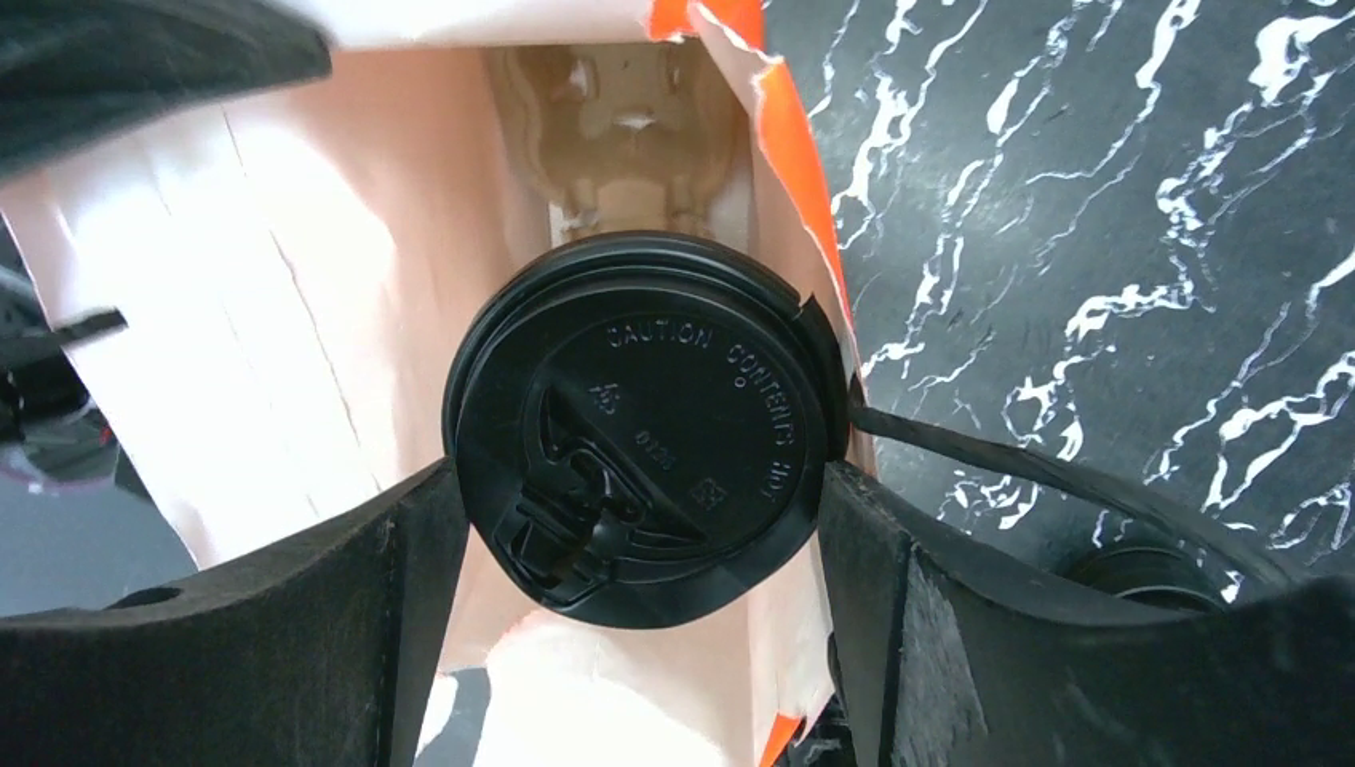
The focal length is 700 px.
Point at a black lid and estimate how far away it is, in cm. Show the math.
Pixel: (646, 408)
Opposite edges: (445, 430), (846, 430)
Apparent size = 846 - 445 = 401 px
True size ~ 8.4 cm
Depth = focal length * true size / apparent size = 700 * 8.4 / 401 = 14.7 cm
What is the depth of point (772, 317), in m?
0.137
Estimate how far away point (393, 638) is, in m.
0.104
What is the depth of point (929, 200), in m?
0.382
